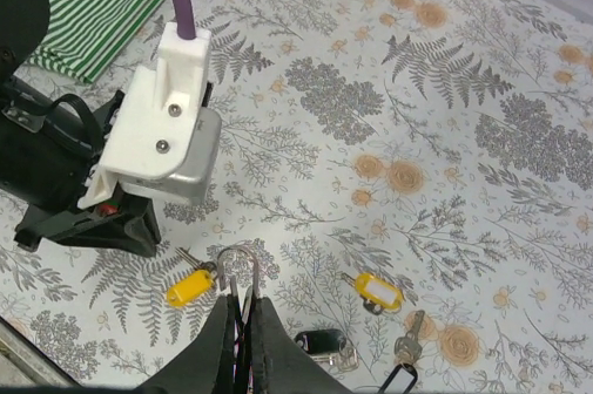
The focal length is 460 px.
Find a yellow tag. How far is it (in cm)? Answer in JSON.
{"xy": [201, 280], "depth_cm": 44.5}
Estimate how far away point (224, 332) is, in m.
0.108
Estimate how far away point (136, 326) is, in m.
0.437
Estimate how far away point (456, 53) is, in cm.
55.2
